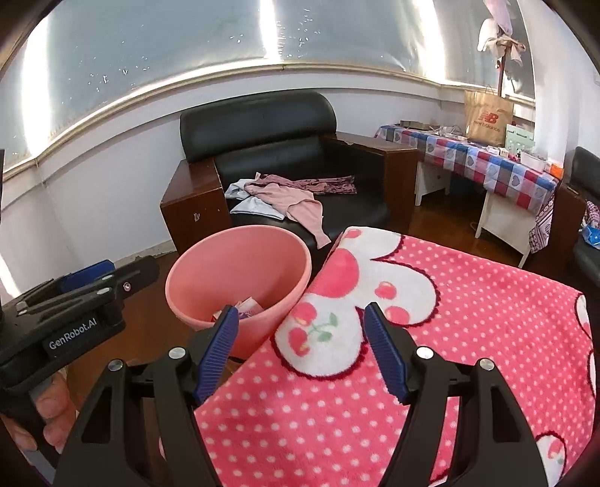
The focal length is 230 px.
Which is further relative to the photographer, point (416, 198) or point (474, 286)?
point (416, 198)

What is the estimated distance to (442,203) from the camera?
5.046 feet

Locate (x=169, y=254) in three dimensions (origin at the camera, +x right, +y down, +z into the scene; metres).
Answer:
(-0.861, 0.050, 1.336)

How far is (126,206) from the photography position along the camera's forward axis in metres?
1.095

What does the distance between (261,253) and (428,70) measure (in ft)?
7.176

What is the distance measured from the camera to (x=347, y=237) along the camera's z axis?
1.286ft

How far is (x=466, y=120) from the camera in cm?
114.8

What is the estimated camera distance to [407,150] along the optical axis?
74.7cm

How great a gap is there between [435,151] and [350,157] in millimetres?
705

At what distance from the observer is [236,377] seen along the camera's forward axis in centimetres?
21.3

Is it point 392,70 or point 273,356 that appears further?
point 392,70

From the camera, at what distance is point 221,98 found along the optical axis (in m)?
0.987

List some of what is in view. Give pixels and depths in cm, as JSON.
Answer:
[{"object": "pink polka-dot cloth", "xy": [431, 337], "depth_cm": 23.1}]

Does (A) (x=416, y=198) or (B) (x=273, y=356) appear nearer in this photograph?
(B) (x=273, y=356)

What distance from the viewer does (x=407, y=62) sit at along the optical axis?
126.1 cm

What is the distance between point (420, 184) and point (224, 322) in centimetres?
169.5

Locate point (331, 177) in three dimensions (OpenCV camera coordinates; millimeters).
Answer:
(147, -342, 1090)

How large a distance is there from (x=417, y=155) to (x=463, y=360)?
0.807 m
